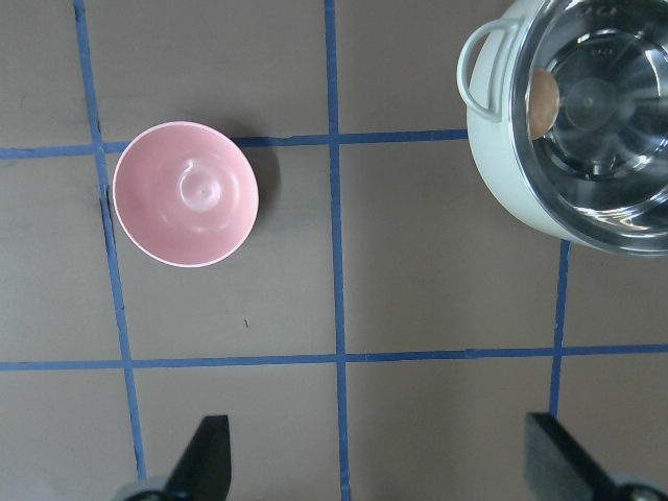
### Which is the closer of the two, the point at x=304, y=392 or the point at x=549, y=447?
A. the point at x=549, y=447 B. the point at x=304, y=392
A

### Give the depth of the point at x=588, y=261 relative to the camera.
A. 0.12 m B. 0.06 m C. 0.25 m D. 0.51 m
D

### Find out if the point at x=128, y=118 is farther than 0.9 m from the camera
A. No B. Yes
A

### Tell me the distance between the camera and the point at x=192, y=108.
A. 1.01 m B. 0.23 m C. 0.48 m D. 2.11 m
C

### Camera distance of the point at x=531, y=269?
A. 0.27 m B. 0.52 m
B

### I want to know how far the point at x=1, y=294 is from the camera.
A. 0.53 m B. 0.97 m
A

